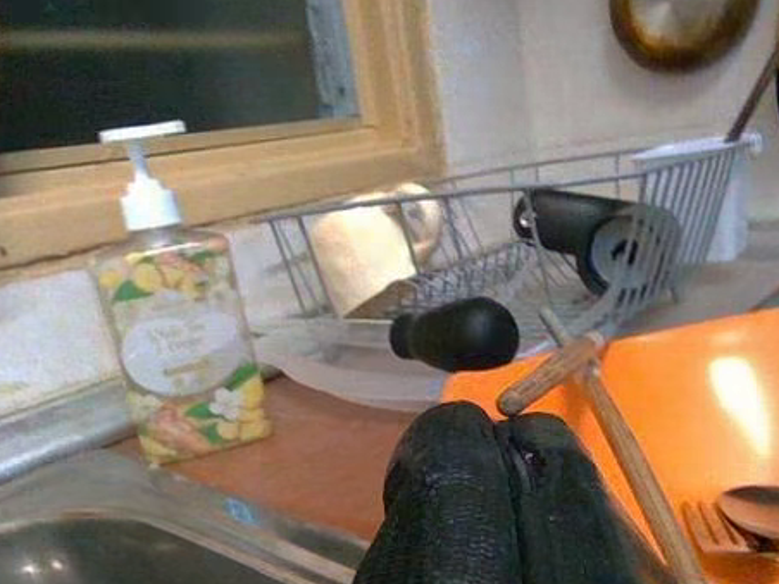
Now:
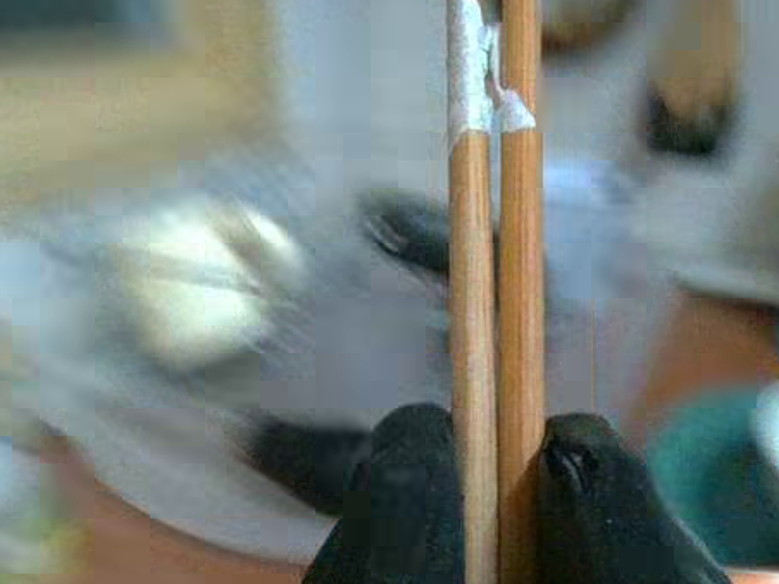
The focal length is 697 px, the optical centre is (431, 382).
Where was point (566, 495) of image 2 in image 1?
on the gripper
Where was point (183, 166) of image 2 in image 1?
[361, 196]
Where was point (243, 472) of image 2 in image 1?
[393, 370]
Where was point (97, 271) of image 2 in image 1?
[292, 257]
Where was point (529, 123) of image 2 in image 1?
moved
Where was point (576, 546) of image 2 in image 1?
on the gripper
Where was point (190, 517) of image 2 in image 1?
[348, 396]
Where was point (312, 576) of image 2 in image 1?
on the gripper
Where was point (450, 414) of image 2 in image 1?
on the gripper
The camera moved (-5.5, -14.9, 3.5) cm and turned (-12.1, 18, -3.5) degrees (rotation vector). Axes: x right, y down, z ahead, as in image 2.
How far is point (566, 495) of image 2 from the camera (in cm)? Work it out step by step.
Same point in image 1: it moves with the camera, so can't triangulate
Depth ≈ 7.5 cm
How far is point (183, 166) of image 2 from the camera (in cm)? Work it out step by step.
Same point in image 1: (361, 196)
Lens distortion: small
With the camera's turn undone = (361, 196) rotated by (12.1, -18, 3.5) degrees = (125, -13)
Shift in y = -13 - 166 = -179 px
Pixels from centre = -13 - 382 = -395 px
Depth = (focal length * move down - pixels from centre * move ahead) / shift = (697 * (-14.9) - (-395) * 3.5) / (-179) = (-10385.3 - (-1382.5)) / (-179) = -9002.8 / (-179) = 50.3 cm
